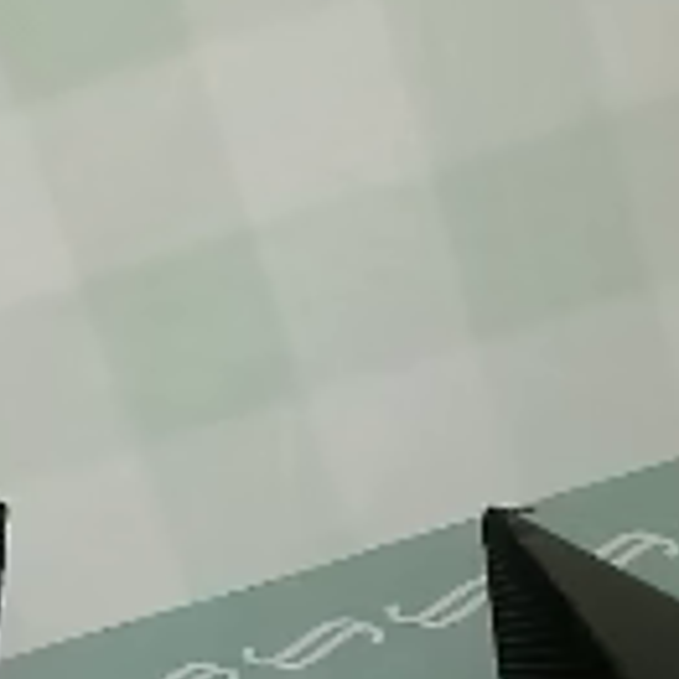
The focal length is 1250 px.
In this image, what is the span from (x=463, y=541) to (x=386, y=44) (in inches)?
4.28

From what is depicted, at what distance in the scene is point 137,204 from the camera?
257 mm

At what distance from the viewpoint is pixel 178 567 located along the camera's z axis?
0.275 metres

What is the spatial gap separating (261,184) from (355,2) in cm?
4.1

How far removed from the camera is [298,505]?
0.896 ft

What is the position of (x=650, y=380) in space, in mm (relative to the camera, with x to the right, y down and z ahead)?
(66, 9, 271)

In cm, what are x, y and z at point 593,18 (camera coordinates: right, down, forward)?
(5.1, -6.5, 25.4)

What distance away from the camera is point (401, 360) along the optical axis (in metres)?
0.267

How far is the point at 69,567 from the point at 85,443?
0.096ft

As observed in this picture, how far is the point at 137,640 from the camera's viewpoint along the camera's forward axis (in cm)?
27.8

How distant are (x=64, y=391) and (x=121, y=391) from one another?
0.012 meters

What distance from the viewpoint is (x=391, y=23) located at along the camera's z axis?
25.2cm

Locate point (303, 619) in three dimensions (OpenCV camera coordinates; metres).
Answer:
(-0.008, 0.063, 0.279)

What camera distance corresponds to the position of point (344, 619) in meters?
0.280

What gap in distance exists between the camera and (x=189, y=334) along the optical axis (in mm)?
263

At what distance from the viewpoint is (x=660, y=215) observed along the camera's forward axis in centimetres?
26.4

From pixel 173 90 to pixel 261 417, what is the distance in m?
0.071

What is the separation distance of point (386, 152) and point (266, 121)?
25 mm
